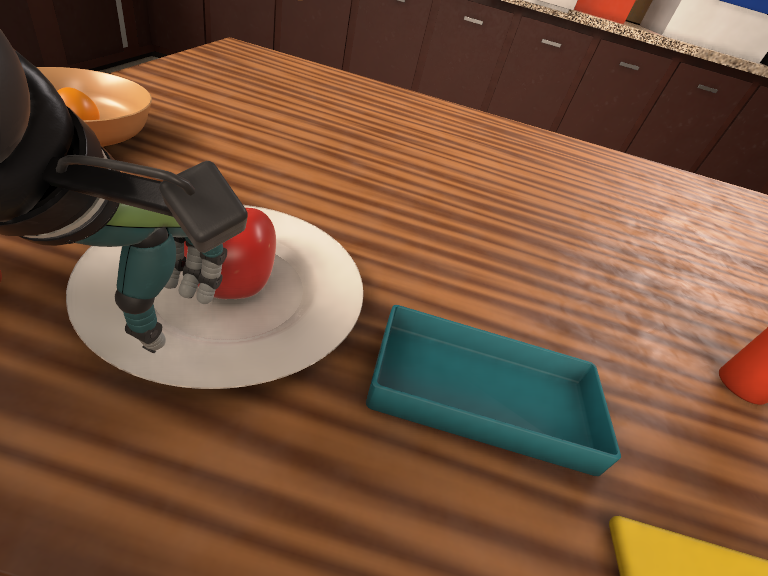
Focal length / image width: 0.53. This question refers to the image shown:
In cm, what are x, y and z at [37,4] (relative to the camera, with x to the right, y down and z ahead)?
(-180.0, -147.3, 217.7)

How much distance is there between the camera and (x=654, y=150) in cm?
287.6

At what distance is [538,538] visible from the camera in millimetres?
322

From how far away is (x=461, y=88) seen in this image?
2865 millimetres

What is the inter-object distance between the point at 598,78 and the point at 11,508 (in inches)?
128.30

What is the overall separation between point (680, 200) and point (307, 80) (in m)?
0.950

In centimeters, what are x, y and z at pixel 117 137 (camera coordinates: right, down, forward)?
(-36.6, -20.7, 57.5)

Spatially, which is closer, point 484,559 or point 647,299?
point 484,559

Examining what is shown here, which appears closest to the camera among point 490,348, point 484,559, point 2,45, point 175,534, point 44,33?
point 2,45

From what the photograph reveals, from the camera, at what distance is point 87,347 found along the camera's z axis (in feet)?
1.181

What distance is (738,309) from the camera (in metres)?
0.657

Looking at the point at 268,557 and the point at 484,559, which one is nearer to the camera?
the point at 268,557

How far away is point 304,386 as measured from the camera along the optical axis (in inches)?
14.89

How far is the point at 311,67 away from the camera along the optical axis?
1153 millimetres

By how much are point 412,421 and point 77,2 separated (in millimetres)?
3208

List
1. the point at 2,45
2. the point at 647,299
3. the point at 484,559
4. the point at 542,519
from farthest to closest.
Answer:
the point at 647,299 → the point at 542,519 → the point at 484,559 → the point at 2,45

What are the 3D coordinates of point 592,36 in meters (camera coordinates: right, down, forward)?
(1.274, -1.537, 2.560)

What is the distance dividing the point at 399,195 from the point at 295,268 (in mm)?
278

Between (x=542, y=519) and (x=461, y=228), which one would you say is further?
(x=461, y=228)

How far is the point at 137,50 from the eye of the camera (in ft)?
9.679

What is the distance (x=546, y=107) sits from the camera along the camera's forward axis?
2.839 meters

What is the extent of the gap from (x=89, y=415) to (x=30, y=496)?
61mm

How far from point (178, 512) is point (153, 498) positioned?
0.067 feet
